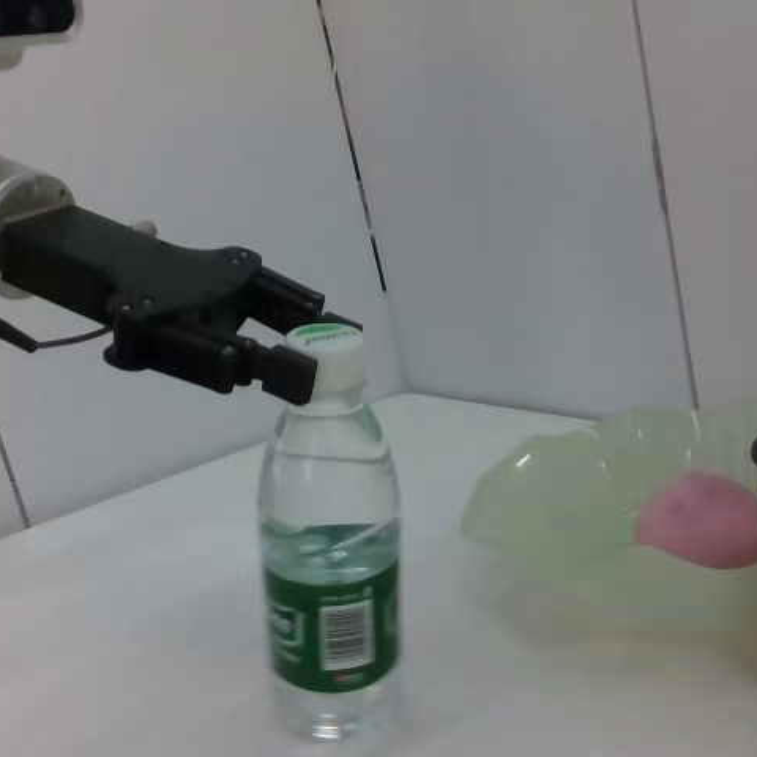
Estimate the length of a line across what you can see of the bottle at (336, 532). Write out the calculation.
True size ≈ 5.6 cm
Edge pixels: (261, 532), (398, 532)
Apparent size = 398 - 261 = 137 px
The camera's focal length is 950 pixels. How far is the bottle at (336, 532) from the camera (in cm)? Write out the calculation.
Depth = focal length · true size / apparent size = 950 · 5.6 / 137 = 38.8 cm
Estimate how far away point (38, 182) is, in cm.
40.5
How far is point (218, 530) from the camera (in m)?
0.715
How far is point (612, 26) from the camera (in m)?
0.653
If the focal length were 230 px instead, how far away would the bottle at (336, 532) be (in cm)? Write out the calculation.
Depth = focal length · true size / apparent size = 230 · 5.6 / 137 = 9.4 cm
